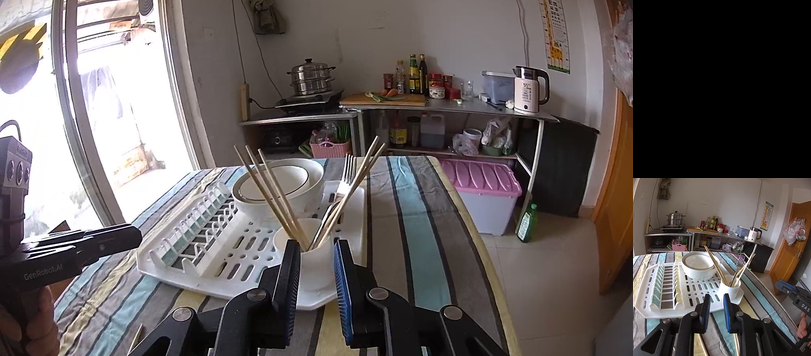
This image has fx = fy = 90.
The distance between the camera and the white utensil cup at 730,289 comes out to 26.8 centimeters.
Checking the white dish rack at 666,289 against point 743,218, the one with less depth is the white dish rack at 666,289.
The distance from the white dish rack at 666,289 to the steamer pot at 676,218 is 118.0 centimeters.
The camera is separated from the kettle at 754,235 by 129.5 centimeters.
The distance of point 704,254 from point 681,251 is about 93.4 centimeters.
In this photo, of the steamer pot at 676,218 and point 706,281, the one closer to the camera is point 706,281.
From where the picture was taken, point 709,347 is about 15.4 centimeters away.
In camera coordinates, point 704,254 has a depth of 39.7 centimeters.
